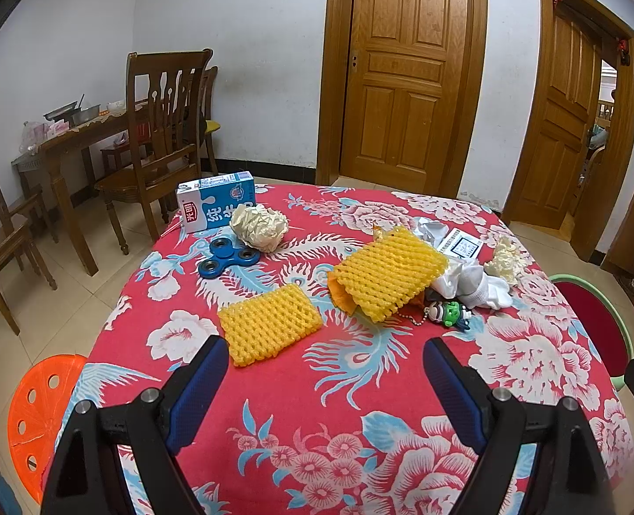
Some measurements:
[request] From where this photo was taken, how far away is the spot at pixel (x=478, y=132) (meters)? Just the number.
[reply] 1.304
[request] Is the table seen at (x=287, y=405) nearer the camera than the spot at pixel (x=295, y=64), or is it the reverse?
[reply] table seen at (x=287, y=405)
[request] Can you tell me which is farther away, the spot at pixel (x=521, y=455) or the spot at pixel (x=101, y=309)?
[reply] spot at pixel (x=101, y=309)
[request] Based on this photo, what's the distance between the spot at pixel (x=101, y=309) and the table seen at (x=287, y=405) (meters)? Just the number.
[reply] 1.228
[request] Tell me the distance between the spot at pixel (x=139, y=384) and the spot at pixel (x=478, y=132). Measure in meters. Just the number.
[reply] 1.821
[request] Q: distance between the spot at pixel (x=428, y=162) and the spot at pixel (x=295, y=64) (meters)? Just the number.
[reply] 1.157
